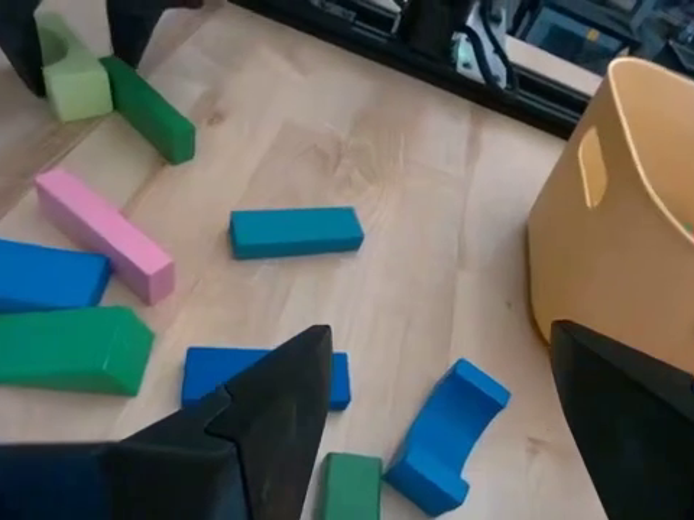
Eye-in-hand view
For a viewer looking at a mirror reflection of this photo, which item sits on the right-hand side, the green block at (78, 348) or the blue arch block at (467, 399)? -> the green block
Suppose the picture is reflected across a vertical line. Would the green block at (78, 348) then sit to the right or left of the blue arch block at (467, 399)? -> right
